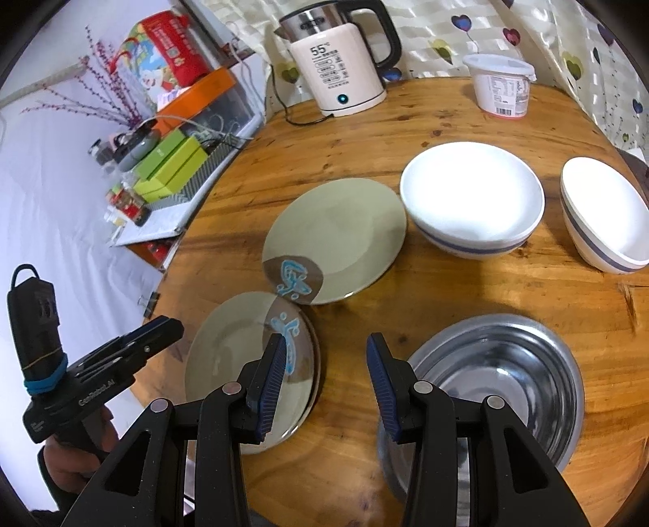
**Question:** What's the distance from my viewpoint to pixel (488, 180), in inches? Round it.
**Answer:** roughly 6 in

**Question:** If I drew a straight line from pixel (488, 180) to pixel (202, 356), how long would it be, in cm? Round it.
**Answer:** roughly 32 cm

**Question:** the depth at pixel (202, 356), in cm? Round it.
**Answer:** roughly 23 cm

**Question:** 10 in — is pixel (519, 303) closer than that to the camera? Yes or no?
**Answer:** yes

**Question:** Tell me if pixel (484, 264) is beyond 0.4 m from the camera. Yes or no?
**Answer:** no

